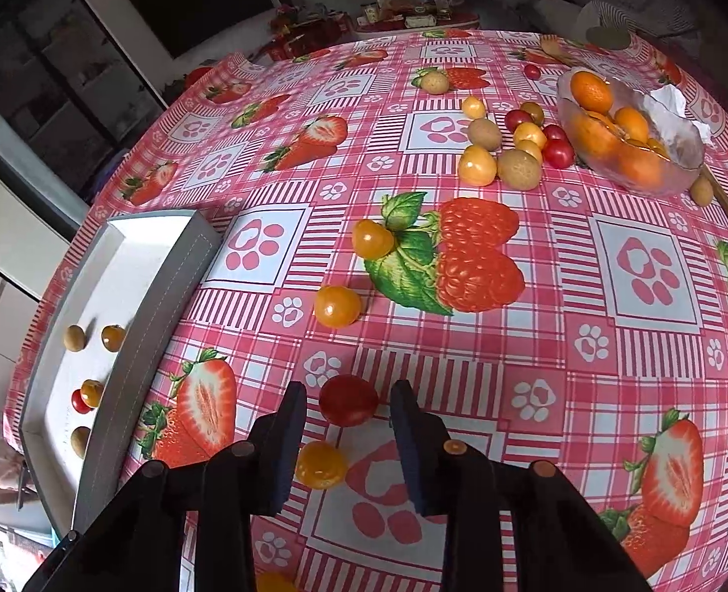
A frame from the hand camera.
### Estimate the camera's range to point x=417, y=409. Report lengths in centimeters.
It's roughly 9.5 cm from the lens.

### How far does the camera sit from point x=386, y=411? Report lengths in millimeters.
Roughly 124 mm from the viewpoint.

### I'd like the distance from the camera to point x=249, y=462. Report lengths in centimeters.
That's 6.9 cm.

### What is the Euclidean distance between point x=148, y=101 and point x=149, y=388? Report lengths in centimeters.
It comes to 208.8 cm.

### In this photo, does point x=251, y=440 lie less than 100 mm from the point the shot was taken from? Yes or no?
Yes.

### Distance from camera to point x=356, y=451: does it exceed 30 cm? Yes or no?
No.

